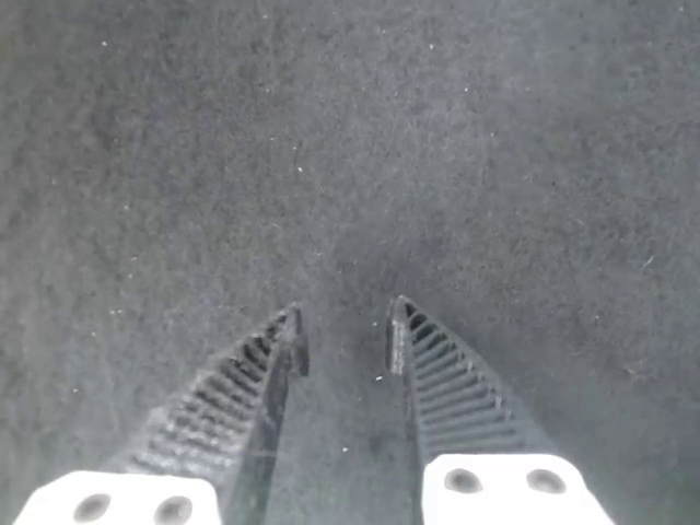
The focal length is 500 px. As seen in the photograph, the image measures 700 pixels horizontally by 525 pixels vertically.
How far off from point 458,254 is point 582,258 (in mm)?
33

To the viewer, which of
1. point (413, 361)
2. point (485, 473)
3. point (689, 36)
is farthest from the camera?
point (689, 36)

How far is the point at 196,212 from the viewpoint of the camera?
0.141 meters

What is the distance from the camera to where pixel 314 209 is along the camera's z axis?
0.457 feet

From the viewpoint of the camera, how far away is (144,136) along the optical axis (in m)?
0.141

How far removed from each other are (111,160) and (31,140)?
2.4 cm

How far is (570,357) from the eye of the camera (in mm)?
137

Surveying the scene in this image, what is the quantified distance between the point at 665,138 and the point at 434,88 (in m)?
0.064

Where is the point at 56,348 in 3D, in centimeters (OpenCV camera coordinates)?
(-8.3, 2.7, 14.4)

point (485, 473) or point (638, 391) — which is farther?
point (638, 391)

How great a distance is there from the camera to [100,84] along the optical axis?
0.464ft

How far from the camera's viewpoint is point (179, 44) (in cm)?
14.0

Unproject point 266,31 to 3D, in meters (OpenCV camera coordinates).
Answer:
(-0.022, -0.062, 0.139)

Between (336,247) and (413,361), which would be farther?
(336,247)

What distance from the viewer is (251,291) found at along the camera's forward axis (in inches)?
5.53

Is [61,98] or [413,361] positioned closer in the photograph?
[413,361]

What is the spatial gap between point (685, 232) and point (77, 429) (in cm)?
17.9

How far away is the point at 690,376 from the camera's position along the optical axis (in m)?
0.135

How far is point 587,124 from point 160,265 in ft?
0.409

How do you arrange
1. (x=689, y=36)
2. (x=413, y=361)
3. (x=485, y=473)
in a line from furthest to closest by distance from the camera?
(x=689, y=36)
(x=413, y=361)
(x=485, y=473)

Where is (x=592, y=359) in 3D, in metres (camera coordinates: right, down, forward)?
(0.068, 0.028, 0.137)

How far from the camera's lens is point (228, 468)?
0.077 metres

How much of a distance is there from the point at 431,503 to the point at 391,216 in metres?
0.081
